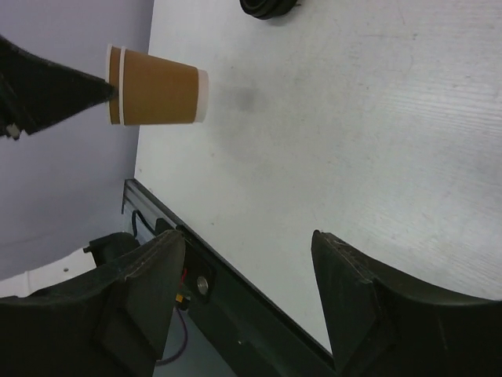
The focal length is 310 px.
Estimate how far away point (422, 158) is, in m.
0.25
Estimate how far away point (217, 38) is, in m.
0.46
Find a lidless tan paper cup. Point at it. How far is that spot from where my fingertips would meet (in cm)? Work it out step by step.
Where the fingertips would meet: at (243, 226), depth ~ 14.9 cm
Lidless tan paper cup: at (161, 90), depth ~ 32.0 cm
Ahead = object depth - fingertip depth = 32.0 - 14.9 = 17.1 cm
Right of the fingertips ~ -8.9 cm
Down from the fingertips ~ -11.9 cm
Straight-line distance = sqrt(ahead**2 + right**2 + down**2) = sqrt(17.1**2 + (-8.9)**2 + (-11.9)**2) = 22.7 cm
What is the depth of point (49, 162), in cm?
62.3
